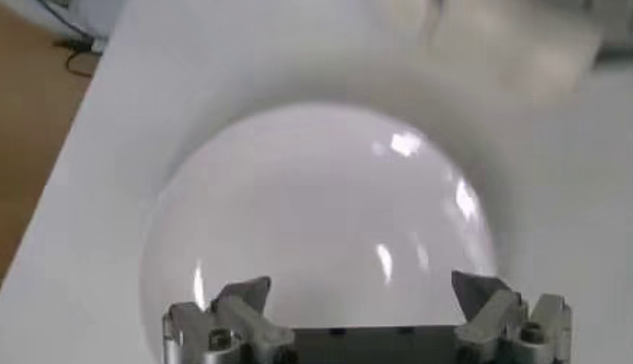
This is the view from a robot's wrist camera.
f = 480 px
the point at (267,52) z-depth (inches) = 16.8
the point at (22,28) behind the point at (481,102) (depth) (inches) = 27.9
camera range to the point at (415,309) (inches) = 17.4
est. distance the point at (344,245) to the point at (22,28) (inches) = 42.3
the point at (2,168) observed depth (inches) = 46.3
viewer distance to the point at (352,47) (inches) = 16.9
